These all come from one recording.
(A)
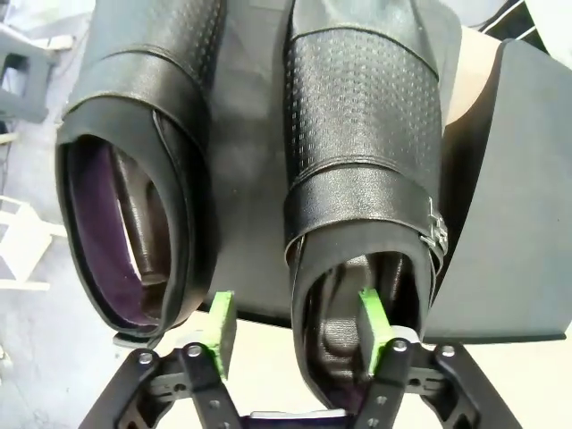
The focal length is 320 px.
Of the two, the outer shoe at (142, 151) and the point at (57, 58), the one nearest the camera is the outer shoe at (142, 151).
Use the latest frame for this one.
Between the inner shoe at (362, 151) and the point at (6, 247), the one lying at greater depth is the point at (6, 247).
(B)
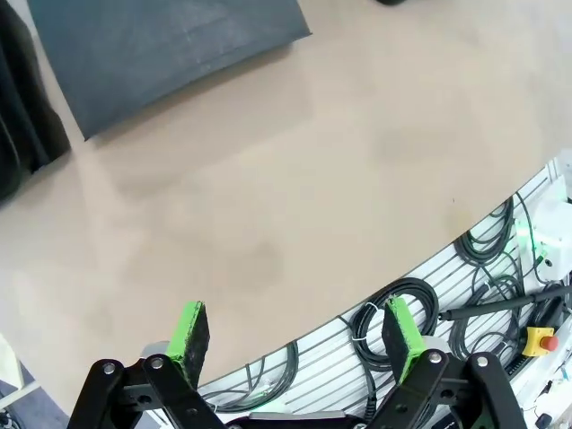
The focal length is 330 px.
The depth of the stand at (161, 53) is 223 millimetres.
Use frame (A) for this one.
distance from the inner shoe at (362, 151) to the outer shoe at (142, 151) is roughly 84 millimetres
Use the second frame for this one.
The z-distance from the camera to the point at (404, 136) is 344 millimetres.
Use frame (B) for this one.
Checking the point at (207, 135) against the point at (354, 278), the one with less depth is the point at (207, 135).
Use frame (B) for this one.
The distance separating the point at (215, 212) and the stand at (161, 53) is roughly 159 millimetres.
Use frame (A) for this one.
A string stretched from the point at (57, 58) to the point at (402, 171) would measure 1639 millimetres.
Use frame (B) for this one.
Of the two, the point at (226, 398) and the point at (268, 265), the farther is the point at (226, 398).
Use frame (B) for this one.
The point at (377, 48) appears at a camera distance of 323 millimetres.
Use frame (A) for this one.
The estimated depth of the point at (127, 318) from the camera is 152 millimetres.
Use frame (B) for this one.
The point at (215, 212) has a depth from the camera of 316 millimetres.
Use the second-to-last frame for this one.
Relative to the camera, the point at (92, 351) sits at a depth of 1244 millimetres.
